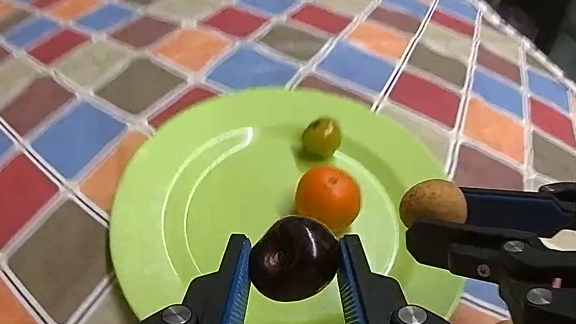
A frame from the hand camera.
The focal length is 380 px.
### Suppose the image is rotated 180 degrees. Which of the smooth dark plum or the small green fruit at (321, 136) would end up nearer the top edge?
the smooth dark plum

### Treating the image as a 2D array with row 0 at the bottom, is the small green fruit at (321, 136) in a higher-numbered row than the smooth dark plum?
yes

### Which of the small green fruit at (321, 136) or the smooth dark plum could the wrist camera touch with a shorter straight move?
the smooth dark plum

### Which fits the blank to make this true, closer to or farther from: 'the smooth dark plum is ___ the camera than the small green fruit at (321, 136)'?
closer to

